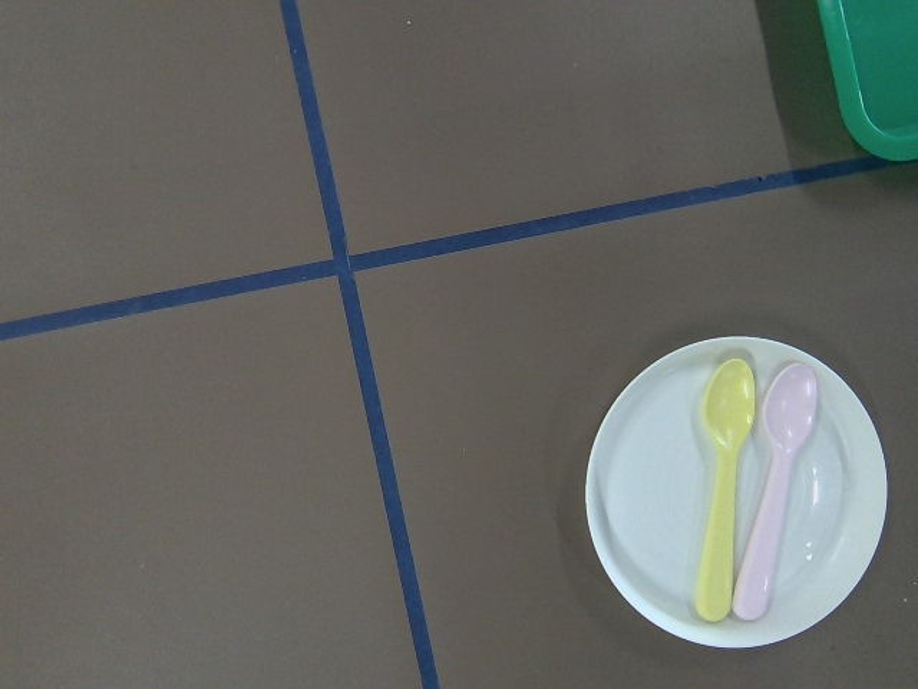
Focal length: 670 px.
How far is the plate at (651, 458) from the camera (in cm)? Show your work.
Real size ≈ 19.1 cm
Edges: (735, 338), (735, 646)
Size in the image = 646 − 338 = 308 px
Distance from the camera = focal length × real size / size in the image = 670 × 19.1 / 308 = 41.5 cm
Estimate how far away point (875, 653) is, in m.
0.426
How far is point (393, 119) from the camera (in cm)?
40.0
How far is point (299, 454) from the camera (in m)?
0.398
